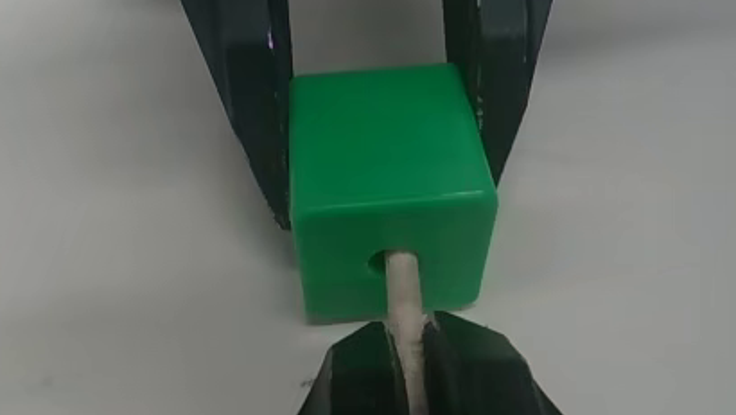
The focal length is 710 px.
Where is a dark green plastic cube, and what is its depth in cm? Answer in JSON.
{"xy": [386, 191], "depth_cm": 10.0}
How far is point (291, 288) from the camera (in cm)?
12.3
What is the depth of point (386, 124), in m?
0.11
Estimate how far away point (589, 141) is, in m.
0.14
